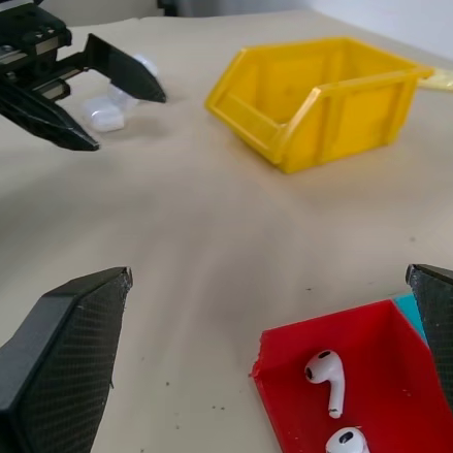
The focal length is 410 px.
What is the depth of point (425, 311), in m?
0.097
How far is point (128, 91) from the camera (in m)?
0.338
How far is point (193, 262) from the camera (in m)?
0.287
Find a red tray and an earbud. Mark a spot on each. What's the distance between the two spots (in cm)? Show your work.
Red tray: at (369, 353), depth ≈ 22.7 cm
Earbud: at (325, 366), depth ≈ 20.8 cm
Gap across the image ≈ 2.8 cm
Depth gap = 22.7 - 20.8 = 1.9 cm
Straight-line distance = sqrt(gap across the image^2 + depth gap^2) = sqrt(2.8^2 + 1.9^2) = 3.4 cm
